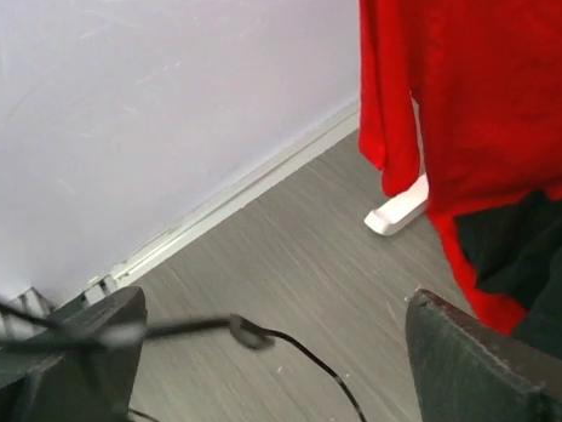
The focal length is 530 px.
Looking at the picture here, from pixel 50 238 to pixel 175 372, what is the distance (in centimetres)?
24.9

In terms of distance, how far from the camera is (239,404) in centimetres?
51.2

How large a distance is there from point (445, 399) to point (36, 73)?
55.9 centimetres

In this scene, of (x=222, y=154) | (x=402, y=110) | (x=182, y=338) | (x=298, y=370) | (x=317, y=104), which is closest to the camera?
(x=402, y=110)

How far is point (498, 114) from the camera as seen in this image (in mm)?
451

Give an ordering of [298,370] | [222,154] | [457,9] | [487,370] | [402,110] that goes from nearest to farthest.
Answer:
[487,370]
[457,9]
[402,110]
[298,370]
[222,154]

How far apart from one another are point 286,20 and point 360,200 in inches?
9.95

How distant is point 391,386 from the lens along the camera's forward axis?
1.601ft

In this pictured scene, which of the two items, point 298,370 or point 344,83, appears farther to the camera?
point 344,83

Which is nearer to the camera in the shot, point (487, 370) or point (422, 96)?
point (487, 370)

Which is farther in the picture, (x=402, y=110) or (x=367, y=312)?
(x=367, y=312)

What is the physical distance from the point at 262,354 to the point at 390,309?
0.14 meters

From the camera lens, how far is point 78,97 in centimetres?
58.8

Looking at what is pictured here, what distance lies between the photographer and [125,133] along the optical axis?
2.114 ft

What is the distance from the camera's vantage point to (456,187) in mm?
528

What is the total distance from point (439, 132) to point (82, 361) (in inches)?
16.00

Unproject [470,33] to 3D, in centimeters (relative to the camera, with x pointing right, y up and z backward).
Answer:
(14.0, 13.0, -39.0)

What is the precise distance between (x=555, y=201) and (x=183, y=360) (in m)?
0.41

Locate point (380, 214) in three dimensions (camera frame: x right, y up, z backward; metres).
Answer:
(0.114, -0.004, -0.597)

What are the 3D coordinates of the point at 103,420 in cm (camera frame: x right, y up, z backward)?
(-3.9, -4.6, -11.3)

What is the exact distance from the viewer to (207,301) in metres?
0.60

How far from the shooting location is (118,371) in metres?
0.12

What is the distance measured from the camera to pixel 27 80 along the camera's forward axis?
0.55m
